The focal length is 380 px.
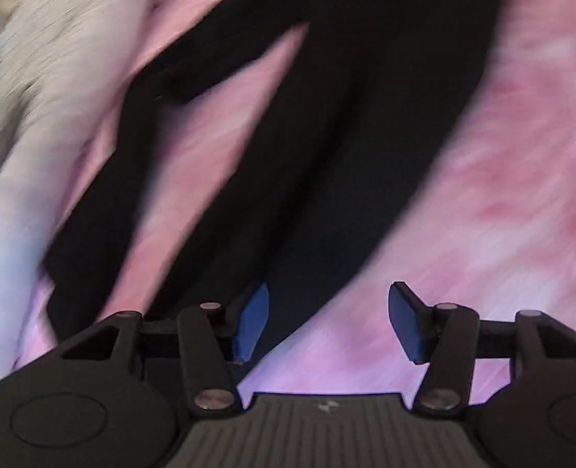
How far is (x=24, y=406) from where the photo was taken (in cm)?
5.7

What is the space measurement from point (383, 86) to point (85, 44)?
52.2 centimetres

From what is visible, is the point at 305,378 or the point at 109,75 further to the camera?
the point at 109,75

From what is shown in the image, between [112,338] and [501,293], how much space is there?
0.485 ft

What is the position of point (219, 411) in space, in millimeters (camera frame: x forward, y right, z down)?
(64, -13, 32)

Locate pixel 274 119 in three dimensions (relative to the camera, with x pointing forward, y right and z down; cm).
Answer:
(26.1, -1.0, -7.9)

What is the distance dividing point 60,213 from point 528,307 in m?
0.523

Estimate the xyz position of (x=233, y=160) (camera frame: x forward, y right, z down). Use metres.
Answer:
(0.291, -0.042, -0.056)

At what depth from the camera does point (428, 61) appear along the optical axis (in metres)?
0.202

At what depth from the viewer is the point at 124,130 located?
1.213 feet

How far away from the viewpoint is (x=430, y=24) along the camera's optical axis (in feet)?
0.683

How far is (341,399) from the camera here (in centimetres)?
6.7

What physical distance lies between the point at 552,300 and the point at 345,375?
101mm

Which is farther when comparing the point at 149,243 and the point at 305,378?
the point at 149,243

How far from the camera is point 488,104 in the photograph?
0.601ft

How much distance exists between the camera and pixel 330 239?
20.3 cm

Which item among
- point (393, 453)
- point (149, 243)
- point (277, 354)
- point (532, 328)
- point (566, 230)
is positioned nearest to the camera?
point (393, 453)

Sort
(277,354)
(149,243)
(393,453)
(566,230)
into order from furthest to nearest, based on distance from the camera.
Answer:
1. (149,243)
2. (277,354)
3. (566,230)
4. (393,453)

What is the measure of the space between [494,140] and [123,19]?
60.8cm

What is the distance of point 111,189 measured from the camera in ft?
1.178

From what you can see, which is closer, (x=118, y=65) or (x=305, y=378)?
(x=305, y=378)

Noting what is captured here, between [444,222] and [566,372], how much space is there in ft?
0.405

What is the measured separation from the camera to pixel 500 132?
0.174 metres
